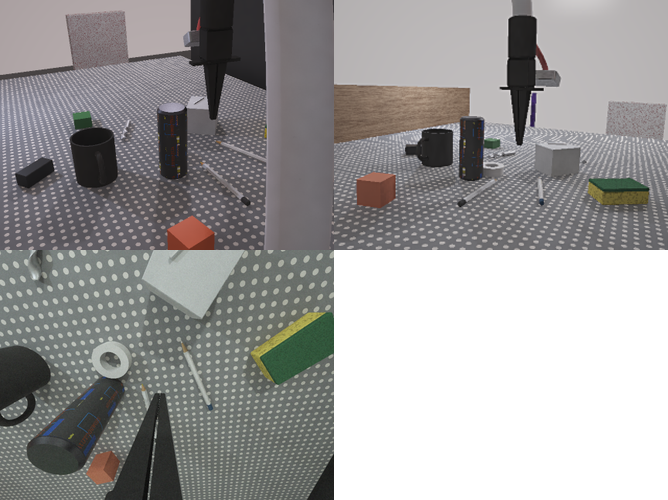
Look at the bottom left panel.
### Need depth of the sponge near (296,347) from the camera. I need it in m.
About 0.179 m.

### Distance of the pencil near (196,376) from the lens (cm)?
About 22.4 cm.

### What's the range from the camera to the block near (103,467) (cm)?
About 28.1 cm.

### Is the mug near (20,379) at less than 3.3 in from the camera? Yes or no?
No.

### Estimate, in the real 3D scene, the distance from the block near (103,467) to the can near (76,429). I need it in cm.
About 21.6 cm.

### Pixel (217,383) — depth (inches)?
About 9.4 in.

